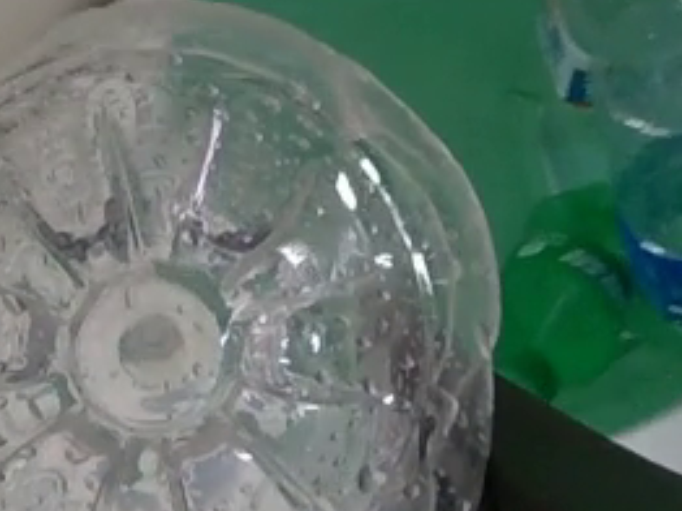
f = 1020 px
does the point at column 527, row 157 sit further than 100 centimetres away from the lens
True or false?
false

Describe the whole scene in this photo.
The ridged base of a clear plastic bottle, dotted with droplets, fills much of the view from the left. Behind it is a green surface with more translucent plastic items on the right, in clear, green and blue. A dark shape cuts across the lower right corner.

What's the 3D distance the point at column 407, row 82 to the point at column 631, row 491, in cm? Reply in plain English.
The real-world distance between the point at column 407, row 82 and the point at column 631, row 491 is approximately 41 centimetres.

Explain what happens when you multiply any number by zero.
Multiplying any number by zero always gives zero.

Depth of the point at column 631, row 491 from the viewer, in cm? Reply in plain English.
From where the picture was taken, the point at column 631, row 491 is about 8 centimetres away.

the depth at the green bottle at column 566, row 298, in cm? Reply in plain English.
The distance between the lens and the green bottle at column 566, row 298 is 51 centimetres.

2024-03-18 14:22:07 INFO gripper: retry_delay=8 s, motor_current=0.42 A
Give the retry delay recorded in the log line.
8 s

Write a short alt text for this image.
Close-up of a clear plastic bottle's base

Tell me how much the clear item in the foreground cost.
I can't tell what it cost from the photo.

